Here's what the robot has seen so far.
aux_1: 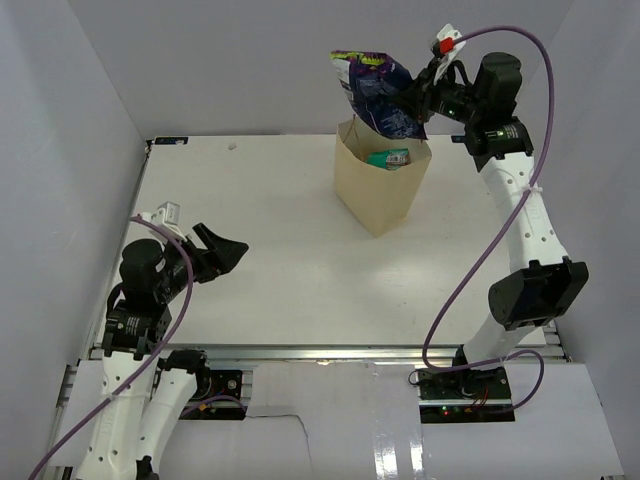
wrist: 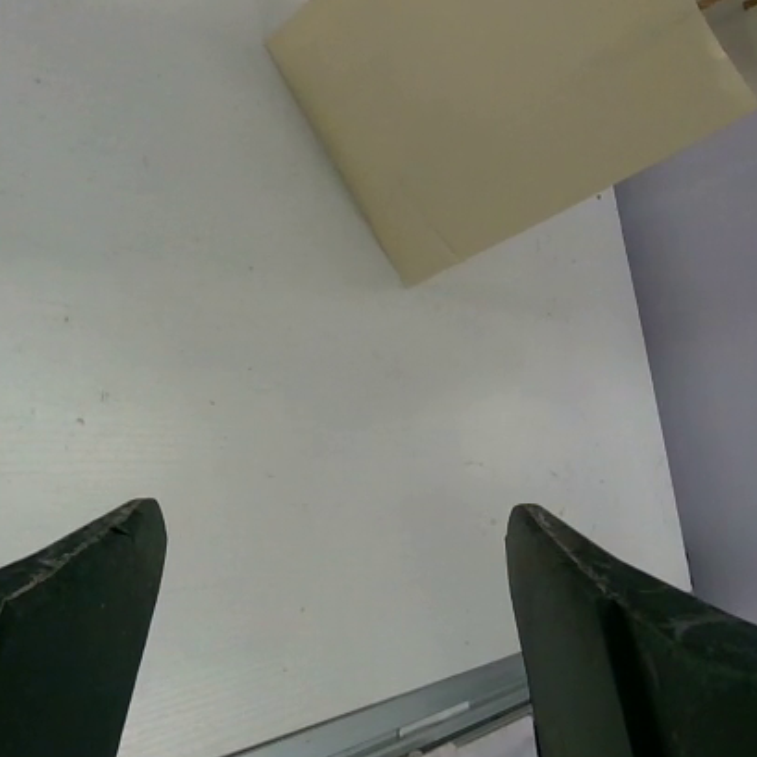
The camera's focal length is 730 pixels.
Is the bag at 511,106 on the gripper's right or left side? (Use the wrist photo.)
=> right
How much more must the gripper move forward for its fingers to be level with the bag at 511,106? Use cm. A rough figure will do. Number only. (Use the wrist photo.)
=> 36
